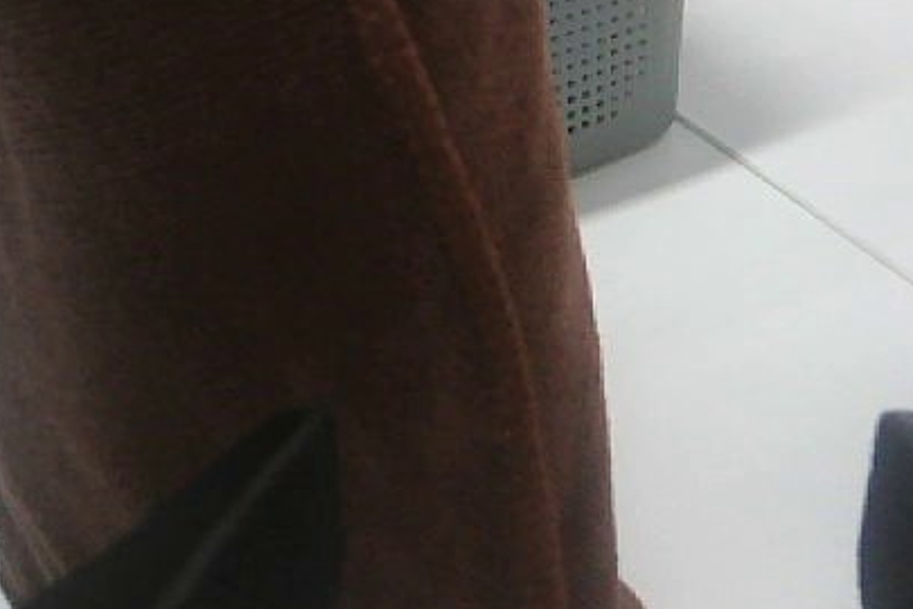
Prompt: distance from camera to the towel at (x=240, y=147), in centimetres? Tell me briefly.
Response: 10.9 cm.

Prompt: What direction, left or right, puts the gripper in line with the towel at (x=240, y=147)? Tell me briefly.
Response: Should be left.

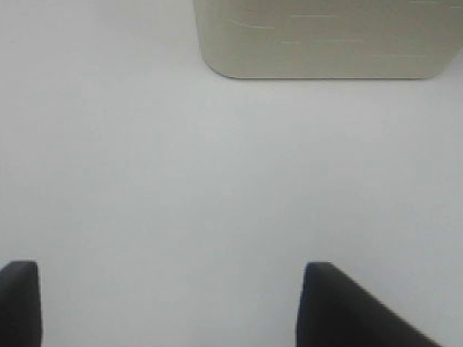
Prompt: distance from camera to the beige basket at (x=334, y=0), in centimetres? Tell me briefly.
Response: 32.2 cm.

Prompt: What direction, left or right, puts the gripper in line with the beige basket at (x=334, y=0)? Tell me briefly.
Response: Should be right.

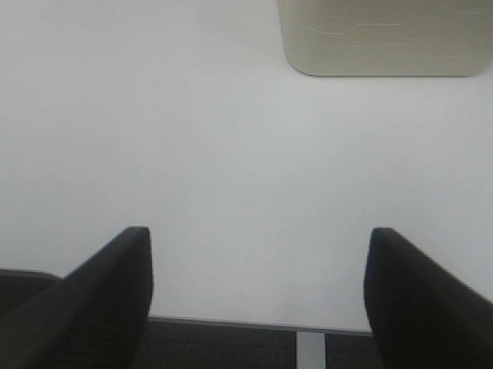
Prompt: distance from camera to the beige basket at (x=395, y=12), in centimetres? Tell me briefly.
Response: 32.3 cm.

Prompt: What direction, left or right, puts the gripper in line with the beige basket at (x=395, y=12)? Tell me briefly.
Response: Should be right.

